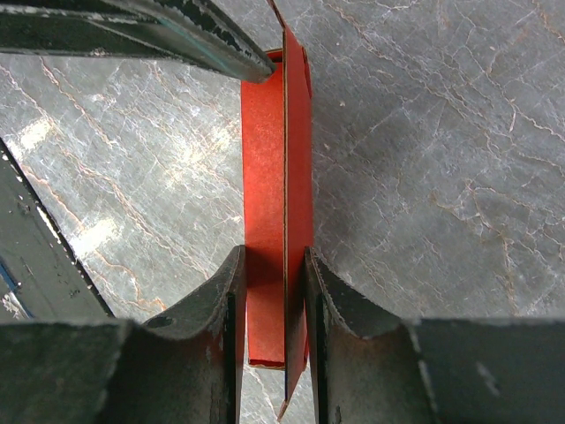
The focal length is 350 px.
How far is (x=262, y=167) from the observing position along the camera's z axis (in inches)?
5.27

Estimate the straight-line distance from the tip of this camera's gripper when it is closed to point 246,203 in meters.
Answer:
0.03

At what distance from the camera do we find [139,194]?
23.7cm

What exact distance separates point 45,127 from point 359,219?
229 millimetres

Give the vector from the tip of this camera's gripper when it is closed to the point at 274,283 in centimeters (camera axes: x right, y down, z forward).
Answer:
(0.0, 1.0, -1.1)

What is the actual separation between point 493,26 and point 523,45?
1.8 cm

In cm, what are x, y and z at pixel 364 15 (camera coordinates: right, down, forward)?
(4.7, -11.1, 19.3)

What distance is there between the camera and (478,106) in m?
0.19

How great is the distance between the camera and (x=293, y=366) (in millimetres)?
135

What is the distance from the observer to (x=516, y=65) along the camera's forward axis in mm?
182

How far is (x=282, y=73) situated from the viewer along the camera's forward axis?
0.412 feet

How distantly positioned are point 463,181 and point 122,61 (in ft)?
0.74

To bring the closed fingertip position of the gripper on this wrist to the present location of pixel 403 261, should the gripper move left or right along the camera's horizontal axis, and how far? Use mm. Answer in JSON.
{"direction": "right", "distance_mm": 76}

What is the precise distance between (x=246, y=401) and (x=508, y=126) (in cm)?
24.1

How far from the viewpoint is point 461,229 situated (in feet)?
0.65

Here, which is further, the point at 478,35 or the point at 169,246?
the point at 169,246

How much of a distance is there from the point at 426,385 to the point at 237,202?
0.20 m

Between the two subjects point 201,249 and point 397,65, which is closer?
point 397,65

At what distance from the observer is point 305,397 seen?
23.4 cm

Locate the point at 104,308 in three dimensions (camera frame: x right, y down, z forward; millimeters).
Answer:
(-132, 72, 256)

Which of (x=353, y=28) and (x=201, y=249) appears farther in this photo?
(x=201, y=249)

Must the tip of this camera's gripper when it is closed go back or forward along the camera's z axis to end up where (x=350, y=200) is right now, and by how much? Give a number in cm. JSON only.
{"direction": "forward", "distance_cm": 6.0}

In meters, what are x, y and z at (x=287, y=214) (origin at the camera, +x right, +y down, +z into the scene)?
(0.002, 0.001, 0.123)

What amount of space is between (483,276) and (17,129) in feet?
1.08

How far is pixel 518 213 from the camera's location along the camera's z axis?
19.2 centimetres
